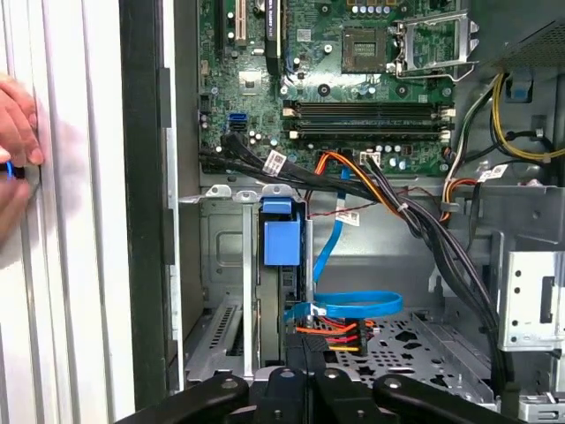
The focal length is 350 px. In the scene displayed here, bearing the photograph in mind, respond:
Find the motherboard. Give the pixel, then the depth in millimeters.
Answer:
(353, 79), 335 millimeters

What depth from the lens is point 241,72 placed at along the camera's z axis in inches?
13.18

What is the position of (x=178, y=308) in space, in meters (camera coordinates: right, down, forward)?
(-0.058, 0.053, 0.200)

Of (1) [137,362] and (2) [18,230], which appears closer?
(1) [137,362]

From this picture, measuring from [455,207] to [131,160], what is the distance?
270mm

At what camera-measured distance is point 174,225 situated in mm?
196

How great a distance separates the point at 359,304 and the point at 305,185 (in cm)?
10.1

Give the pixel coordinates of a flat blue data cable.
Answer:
(340, 305)

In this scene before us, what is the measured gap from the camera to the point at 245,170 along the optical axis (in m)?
0.29

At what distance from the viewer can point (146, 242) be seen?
0.626 ft

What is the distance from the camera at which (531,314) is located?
8.11 inches

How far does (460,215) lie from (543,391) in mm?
148

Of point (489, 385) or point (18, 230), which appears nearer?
point (489, 385)

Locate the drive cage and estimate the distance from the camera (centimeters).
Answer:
[222, 266], 36.6 centimeters

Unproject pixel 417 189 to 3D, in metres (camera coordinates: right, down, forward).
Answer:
(0.137, -0.027, 0.351)

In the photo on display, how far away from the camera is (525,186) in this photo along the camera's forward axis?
231mm

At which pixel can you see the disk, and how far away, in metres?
(281,231), 0.207 metres

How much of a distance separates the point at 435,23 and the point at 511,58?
7.9 cm

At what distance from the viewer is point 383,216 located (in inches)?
14.36

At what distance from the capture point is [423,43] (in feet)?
1.09
